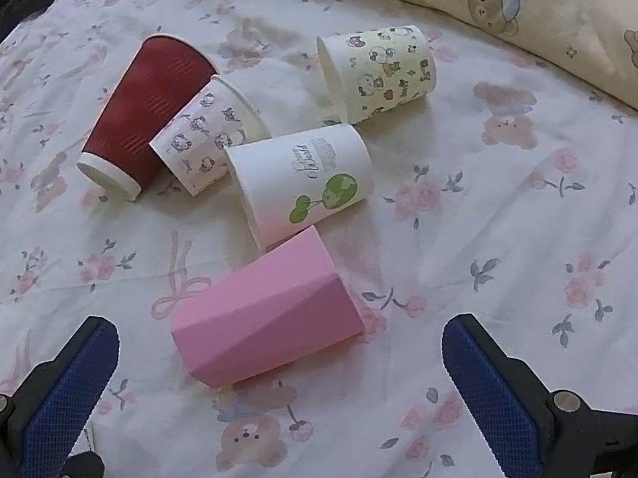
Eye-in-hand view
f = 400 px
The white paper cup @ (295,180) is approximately 0.055 m in width.
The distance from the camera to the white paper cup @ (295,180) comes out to 0.226 m.
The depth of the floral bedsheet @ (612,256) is 0.180 m.
